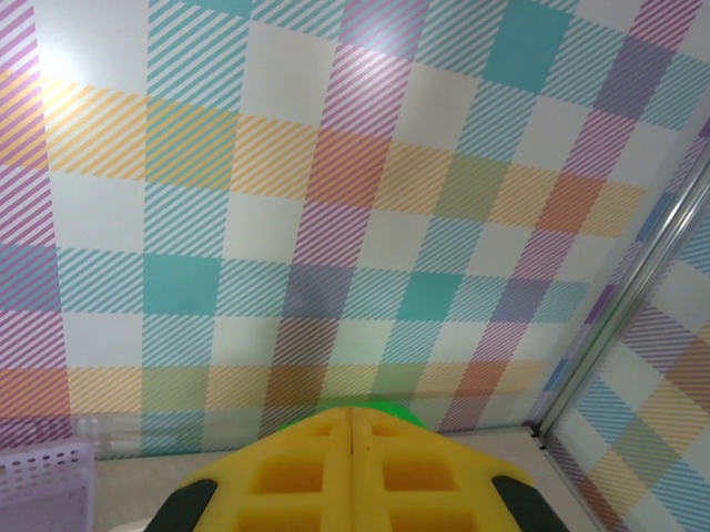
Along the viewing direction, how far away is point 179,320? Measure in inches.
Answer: Around 22.0 in
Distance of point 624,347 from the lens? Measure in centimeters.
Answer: Around 78.3 cm
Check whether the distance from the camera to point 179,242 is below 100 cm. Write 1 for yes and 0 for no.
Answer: 1
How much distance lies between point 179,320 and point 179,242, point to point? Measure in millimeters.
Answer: Around 115 mm
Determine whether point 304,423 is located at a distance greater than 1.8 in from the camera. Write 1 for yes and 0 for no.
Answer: 1
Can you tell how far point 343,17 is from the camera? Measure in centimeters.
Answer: Around 42.9 cm
